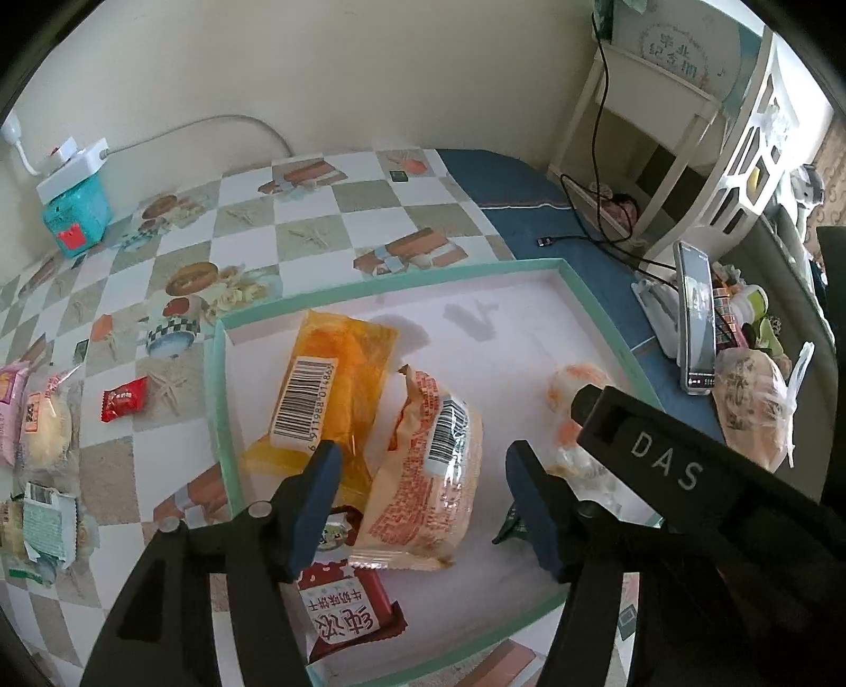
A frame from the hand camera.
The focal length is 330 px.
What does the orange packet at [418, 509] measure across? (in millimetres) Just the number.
47
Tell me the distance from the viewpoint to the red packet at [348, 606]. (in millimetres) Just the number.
118
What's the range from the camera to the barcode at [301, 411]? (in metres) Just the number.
0.147
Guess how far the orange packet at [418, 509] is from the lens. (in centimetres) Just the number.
13.2
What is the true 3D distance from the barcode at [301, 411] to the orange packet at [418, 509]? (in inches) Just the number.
2.8
